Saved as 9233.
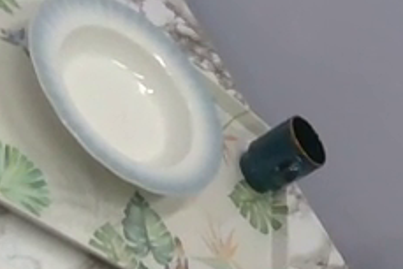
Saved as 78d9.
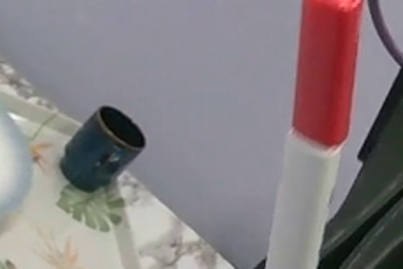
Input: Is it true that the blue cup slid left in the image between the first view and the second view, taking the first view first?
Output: yes
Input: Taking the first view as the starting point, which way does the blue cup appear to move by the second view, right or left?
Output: left
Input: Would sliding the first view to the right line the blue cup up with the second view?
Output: no
